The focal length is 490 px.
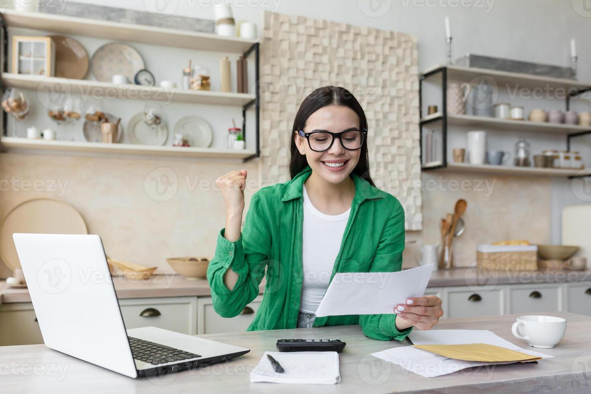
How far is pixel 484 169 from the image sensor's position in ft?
11.1

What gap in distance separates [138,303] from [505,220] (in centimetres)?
269

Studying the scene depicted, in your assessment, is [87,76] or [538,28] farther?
[538,28]

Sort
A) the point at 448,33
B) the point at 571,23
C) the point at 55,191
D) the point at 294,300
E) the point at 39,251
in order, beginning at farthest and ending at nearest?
1. the point at 571,23
2. the point at 448,33
3. the point at 55,191
4. the point at 294,300
5. the point at 39,251

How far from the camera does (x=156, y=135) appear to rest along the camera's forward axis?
2.86 meters

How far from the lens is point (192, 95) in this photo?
276cm

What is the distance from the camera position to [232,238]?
1.35 m

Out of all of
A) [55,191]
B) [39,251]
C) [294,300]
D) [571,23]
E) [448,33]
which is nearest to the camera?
[39,251]

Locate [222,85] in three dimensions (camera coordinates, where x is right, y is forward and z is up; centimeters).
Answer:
(-43, 289, 65)

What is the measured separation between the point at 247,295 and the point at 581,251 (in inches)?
121

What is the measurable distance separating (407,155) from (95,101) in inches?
78.6

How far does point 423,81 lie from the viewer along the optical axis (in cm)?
345

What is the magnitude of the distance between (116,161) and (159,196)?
31 cm

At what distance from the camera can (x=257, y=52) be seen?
2.85 m

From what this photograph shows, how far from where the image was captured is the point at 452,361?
1.05 meters

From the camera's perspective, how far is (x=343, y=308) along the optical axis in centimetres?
114

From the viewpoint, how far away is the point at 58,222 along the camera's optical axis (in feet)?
8.70

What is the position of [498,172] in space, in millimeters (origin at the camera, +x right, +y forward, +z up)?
(1477, 3580, 177)

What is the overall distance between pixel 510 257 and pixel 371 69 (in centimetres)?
156

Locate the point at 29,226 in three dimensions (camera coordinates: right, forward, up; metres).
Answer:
(-1.41, 2.61, -0.16)

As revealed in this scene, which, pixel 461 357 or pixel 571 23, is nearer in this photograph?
pixel 461 357

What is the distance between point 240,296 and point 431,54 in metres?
2.72

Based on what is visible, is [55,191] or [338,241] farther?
[55,191]
